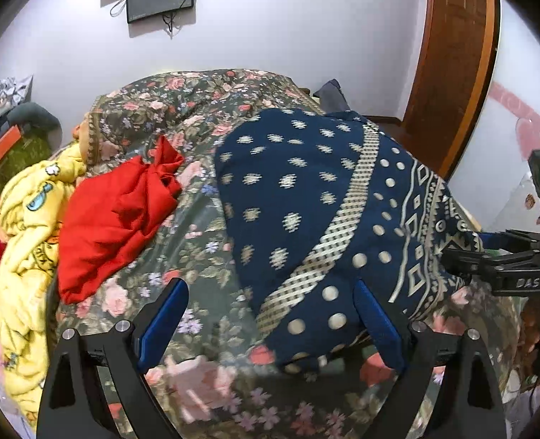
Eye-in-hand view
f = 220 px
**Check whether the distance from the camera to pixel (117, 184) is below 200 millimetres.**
no

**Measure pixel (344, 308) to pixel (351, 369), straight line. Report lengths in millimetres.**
58 millimetres

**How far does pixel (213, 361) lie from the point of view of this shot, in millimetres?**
133 millimetres

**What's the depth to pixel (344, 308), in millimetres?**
108 millimetres

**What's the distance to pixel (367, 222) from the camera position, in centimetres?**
12.8 centimetres

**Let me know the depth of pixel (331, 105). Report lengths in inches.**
53.4 inches

